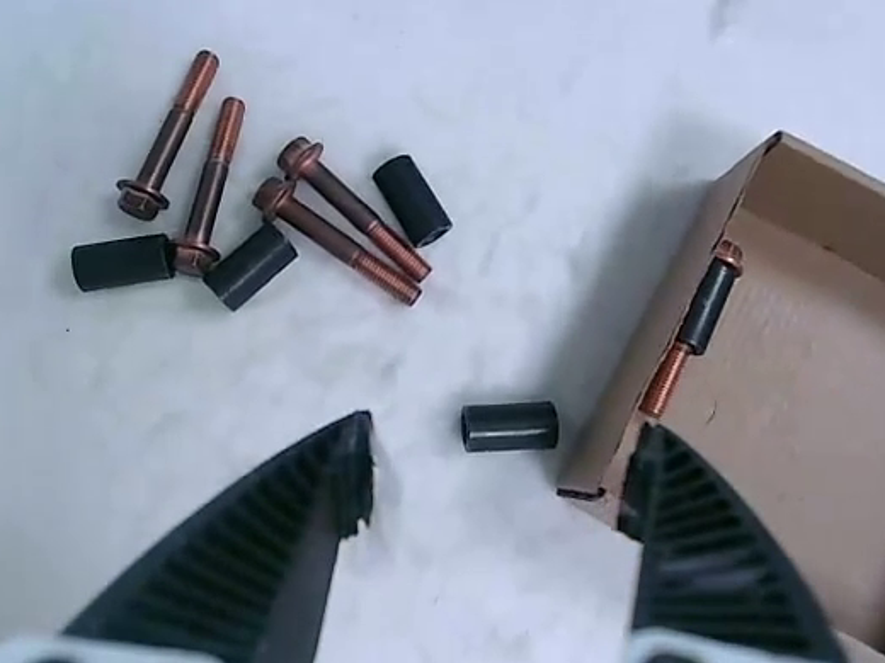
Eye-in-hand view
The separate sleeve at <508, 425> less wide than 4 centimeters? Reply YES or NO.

YES

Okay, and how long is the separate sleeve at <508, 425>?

approx. 35 millimeters

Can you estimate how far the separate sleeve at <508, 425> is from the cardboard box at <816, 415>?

approx. 125 millimeters

